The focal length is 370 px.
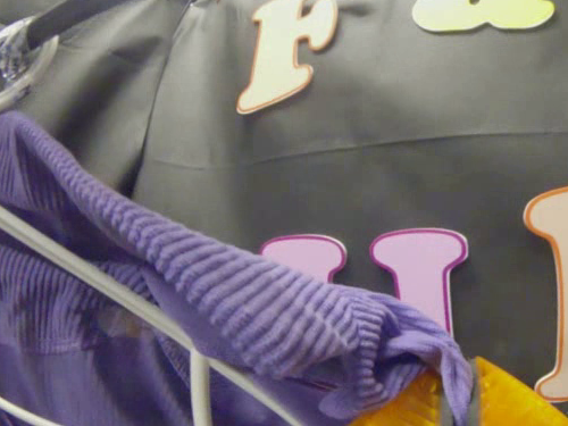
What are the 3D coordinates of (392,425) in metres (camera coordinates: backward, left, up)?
(-0.088, -0.024, -0.071)

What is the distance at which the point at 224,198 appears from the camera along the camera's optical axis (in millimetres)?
610

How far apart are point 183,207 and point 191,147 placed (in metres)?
0.127

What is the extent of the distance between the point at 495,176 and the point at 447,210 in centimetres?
7.6

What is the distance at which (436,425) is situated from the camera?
0.082 m

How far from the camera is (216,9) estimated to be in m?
0.817

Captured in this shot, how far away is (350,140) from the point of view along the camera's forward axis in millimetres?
492

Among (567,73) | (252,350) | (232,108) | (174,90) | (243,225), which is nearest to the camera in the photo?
(252,350)

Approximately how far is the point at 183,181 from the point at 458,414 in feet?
2.108

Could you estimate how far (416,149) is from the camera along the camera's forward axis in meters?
0.432

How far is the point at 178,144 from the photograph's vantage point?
2.297 ft

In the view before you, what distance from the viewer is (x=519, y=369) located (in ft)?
1.039

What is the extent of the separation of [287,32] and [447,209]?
49.0 centimetres

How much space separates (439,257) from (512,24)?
16.55 inches

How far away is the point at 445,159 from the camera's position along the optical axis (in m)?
0.406

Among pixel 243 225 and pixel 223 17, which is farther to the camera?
pixel 223 17

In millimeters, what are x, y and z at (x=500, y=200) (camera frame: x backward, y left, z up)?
(-357, -243, 17)

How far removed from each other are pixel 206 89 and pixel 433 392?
0.728m

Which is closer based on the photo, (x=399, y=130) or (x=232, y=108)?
(x=399, y=130)

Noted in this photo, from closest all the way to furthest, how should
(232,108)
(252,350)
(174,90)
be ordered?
(252,350) < (232,108) < (174,90)

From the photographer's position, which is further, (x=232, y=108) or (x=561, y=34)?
(x=232, y=108)

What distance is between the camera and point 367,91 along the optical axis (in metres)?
0.497

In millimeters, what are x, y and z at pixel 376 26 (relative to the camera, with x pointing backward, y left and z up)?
(-529, -122, 356)
